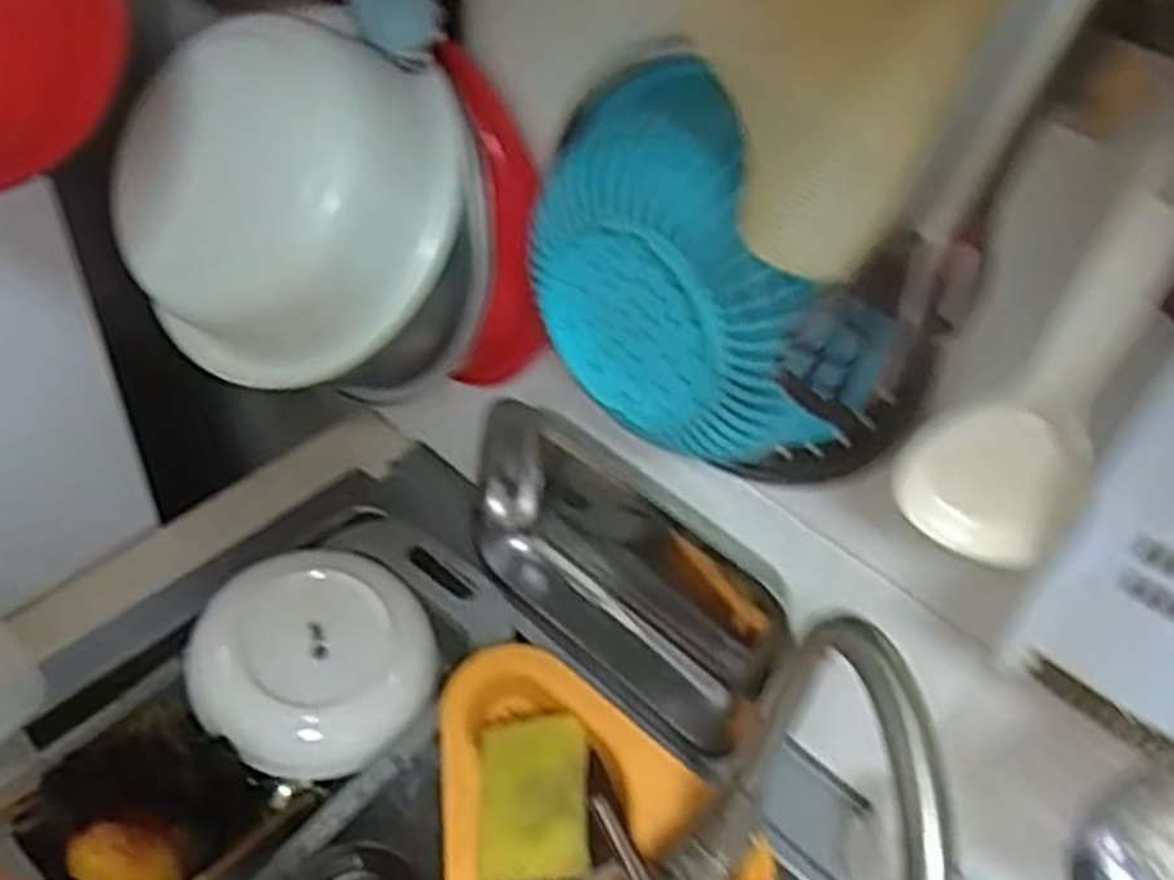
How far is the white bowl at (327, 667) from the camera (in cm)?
78.8
